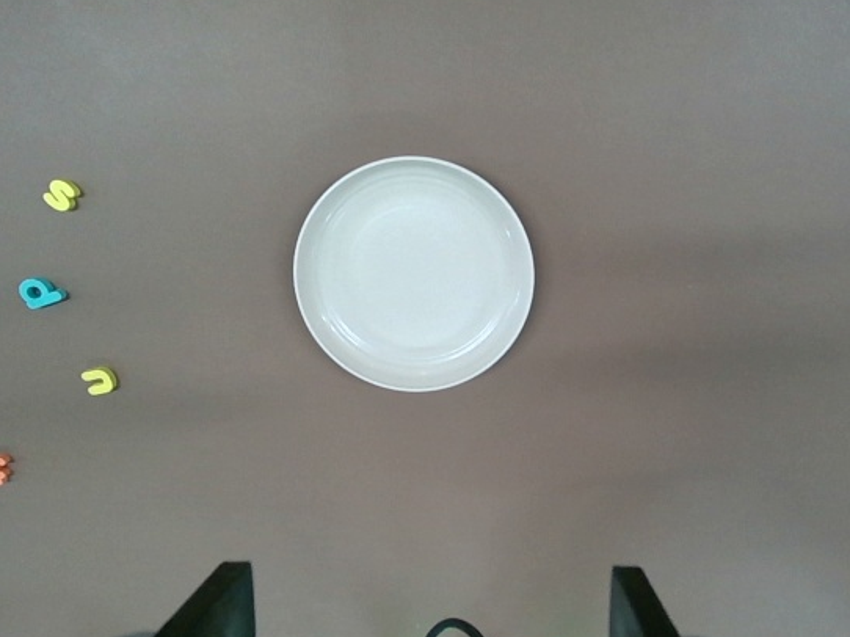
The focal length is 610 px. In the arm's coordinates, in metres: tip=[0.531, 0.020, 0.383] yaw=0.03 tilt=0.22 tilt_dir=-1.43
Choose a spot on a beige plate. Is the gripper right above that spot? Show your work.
Beige plate: at (413, 275)
Going straight down, the gripper lands at: (448, 281)
Gap right in the image ≈ -0.030 m
Gap up in the image ≈ 0.005 m
Image right, in the arm's axes = (cos(yaw), sin(yaw)) = (cos(0.03), sin(0.03)) = (1.000, 0.030)
Image up, in the arm's axes = (-sin(yaw), cos(yaw)) = (-0.030, 1.000)
Move = gap right * image right + gap up * image up = -0.030 * (1.000, 0.030) + 0.005 * (-0.030, 1.000) = (-0.030, 0.004) m
Target = tip + move = (0.531, 0.020) + (-0.030, 0.004) = (0.501, 0.024) m
Length of the move = sqrt((-0.030)^2 + 0.004^2) = 0.030 m
Lined up (within 0.02 m)? 0.030 >= 0.02, so no
